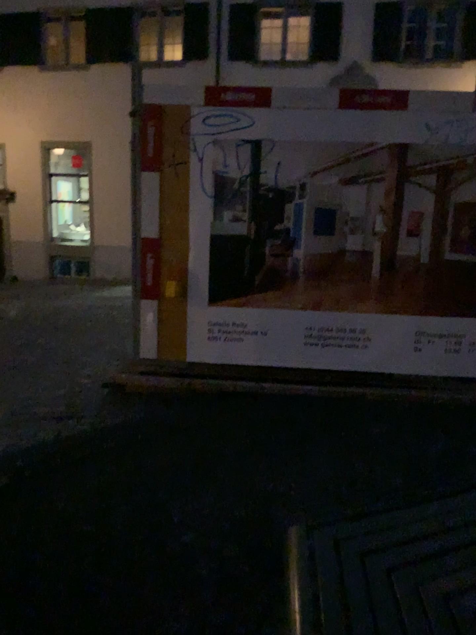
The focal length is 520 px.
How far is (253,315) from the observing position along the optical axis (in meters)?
4.18

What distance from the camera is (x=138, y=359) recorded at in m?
4.34

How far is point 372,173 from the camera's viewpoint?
3.98 m

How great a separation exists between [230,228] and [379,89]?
1.51 meters

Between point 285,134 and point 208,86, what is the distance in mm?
688

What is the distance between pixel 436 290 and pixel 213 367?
1.85 m

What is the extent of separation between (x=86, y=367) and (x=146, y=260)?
4.63 ft

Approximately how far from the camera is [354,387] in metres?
4.19

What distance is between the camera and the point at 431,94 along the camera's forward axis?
3.85 m

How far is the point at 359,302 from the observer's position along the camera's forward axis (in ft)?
13.5

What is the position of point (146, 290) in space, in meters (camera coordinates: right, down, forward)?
(-0.73, -0.16, 4.24)

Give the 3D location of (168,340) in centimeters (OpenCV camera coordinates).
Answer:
(-56, 24, 426)

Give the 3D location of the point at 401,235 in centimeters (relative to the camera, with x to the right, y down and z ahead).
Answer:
(126, -57, 403)

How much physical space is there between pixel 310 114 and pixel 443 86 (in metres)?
0.98

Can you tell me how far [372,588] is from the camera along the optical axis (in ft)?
4.52

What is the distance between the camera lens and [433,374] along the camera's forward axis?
166 inches

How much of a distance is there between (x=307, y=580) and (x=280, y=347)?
290 cm

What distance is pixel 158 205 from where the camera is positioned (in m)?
4.09
